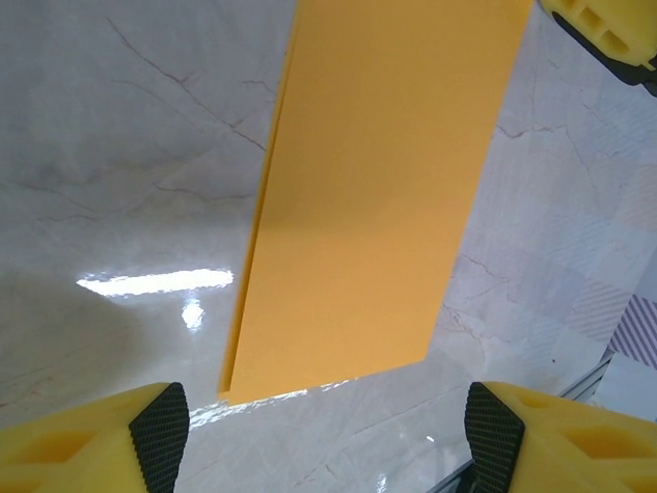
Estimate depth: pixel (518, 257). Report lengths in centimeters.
22.9 cm.
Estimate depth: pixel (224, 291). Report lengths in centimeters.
10.8 cm.
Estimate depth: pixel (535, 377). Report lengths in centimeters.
35.6 cm.
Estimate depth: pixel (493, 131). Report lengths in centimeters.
16.4 cm.
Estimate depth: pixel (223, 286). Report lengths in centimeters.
10.7 cm.
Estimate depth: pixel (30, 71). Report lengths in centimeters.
6.6 cm.
